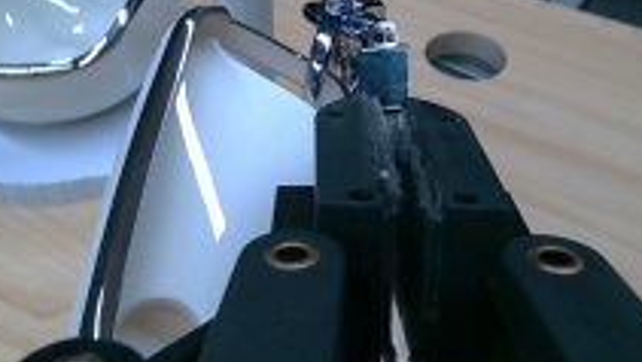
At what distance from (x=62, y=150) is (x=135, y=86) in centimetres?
4.7

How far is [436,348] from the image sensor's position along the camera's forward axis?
0.080m

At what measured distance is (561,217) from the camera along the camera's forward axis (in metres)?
0.313

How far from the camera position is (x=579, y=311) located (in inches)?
2.49

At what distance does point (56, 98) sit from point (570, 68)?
28.5cm

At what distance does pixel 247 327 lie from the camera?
0.063 m

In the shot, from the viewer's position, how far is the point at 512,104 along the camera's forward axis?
36.7cm

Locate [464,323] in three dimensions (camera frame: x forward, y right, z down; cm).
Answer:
(7.9, 1.7, 1.7)

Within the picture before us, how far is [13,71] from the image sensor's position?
0.914ft

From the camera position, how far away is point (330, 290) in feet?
0.222

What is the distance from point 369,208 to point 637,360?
3.3 centimetres

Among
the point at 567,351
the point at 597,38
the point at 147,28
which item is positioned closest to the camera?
the point at 567,351

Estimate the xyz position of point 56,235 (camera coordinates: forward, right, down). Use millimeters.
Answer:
(307, -121, 25)

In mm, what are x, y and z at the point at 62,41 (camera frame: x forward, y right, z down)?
(358, -141, -77)

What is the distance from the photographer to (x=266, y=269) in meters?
0.071

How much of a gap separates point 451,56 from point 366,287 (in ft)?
1.153

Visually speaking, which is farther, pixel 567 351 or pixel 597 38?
pixel 597 38

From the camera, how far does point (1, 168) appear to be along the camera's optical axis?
1.043ft

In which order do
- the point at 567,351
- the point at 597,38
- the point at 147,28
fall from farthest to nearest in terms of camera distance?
the point at 597,38 → the point at 147,28 → the point at 567,351

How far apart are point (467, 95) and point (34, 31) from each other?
240 millimetres

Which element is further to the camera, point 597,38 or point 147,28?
point 597,38
